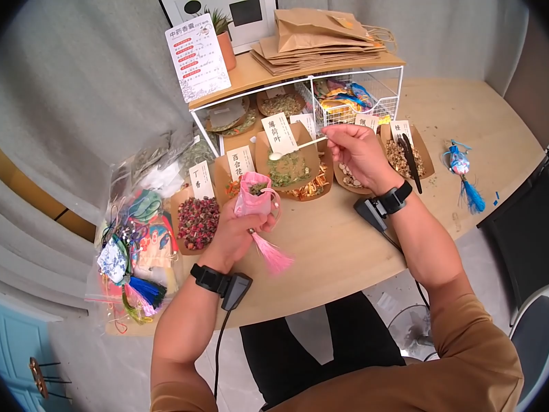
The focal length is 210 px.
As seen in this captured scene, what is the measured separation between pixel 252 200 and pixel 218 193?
16.4 centimetres

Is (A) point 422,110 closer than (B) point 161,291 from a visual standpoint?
No

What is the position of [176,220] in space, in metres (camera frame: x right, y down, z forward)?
(-0.216, 0.032, 0.426)

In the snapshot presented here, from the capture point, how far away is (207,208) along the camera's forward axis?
42.7 centimetres

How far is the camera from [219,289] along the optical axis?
1.078 ft

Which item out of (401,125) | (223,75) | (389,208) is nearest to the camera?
(389,208)

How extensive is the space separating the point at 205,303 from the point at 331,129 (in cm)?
35.2

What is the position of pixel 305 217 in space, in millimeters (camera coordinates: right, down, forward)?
(61, 22, 409)

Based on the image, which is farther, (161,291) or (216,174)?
(216,174)

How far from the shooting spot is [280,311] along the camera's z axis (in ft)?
1.13

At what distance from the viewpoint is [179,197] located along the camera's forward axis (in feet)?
1.50

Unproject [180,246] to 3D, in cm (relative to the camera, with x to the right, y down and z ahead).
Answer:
(-19.0, 8.2, 39.2)

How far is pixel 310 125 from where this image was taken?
45.9 cm

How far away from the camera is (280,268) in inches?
14.59

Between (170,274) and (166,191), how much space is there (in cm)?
21.8

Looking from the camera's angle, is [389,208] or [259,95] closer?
[389,208]

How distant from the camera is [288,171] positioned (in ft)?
1.41

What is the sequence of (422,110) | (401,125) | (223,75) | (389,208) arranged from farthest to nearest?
(422,110) > (401,125) > (223,75) > (389,208)

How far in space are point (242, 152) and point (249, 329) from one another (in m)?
0.48

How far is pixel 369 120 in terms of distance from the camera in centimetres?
42.5

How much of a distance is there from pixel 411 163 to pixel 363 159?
190 mm

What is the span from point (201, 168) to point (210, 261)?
0.740ft

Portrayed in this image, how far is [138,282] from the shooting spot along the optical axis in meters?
0.35
